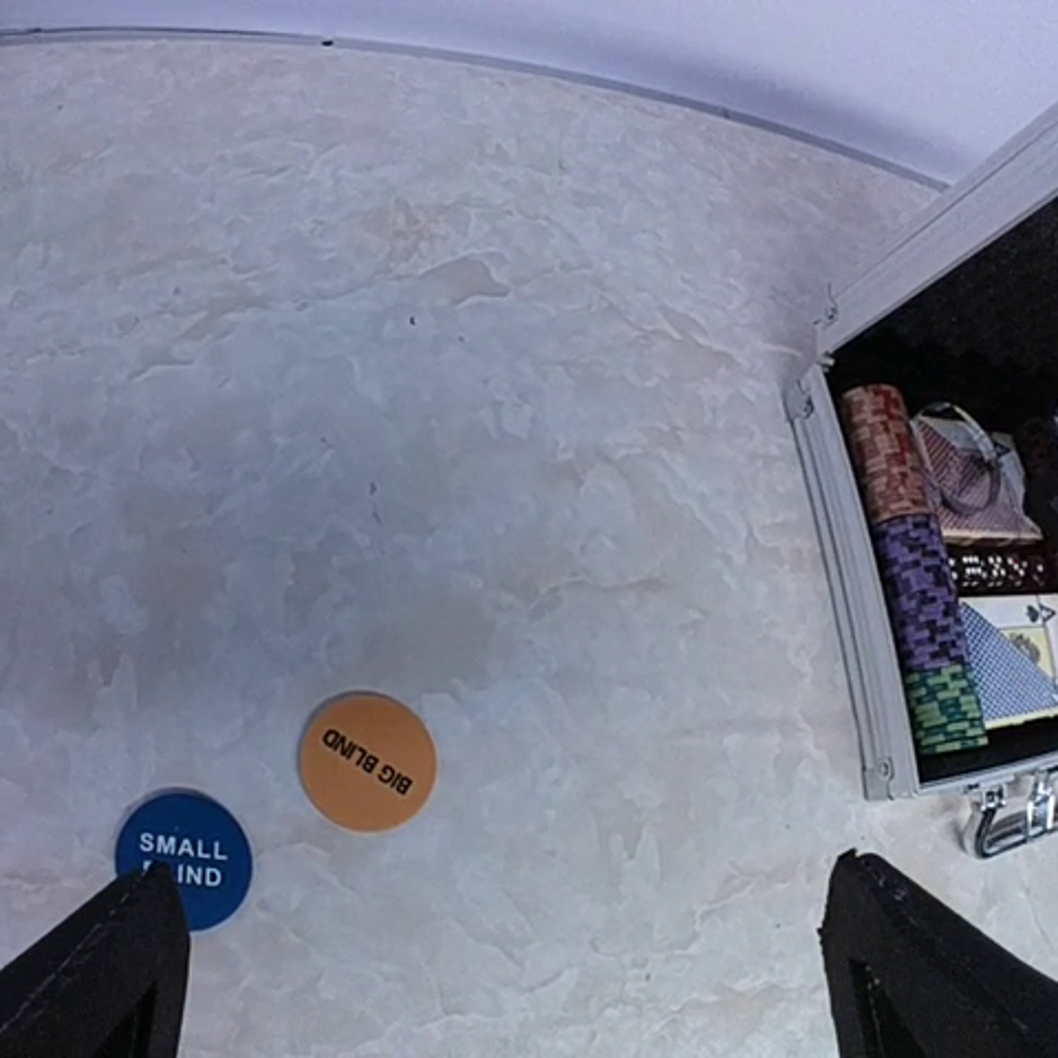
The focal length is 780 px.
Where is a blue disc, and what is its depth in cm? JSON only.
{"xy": [184, 832], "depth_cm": 24.1}
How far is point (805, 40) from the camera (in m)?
0.442
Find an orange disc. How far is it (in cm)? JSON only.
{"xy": [369, 750], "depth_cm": 26.7}
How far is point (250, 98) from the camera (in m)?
0.384
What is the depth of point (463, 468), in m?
0.320
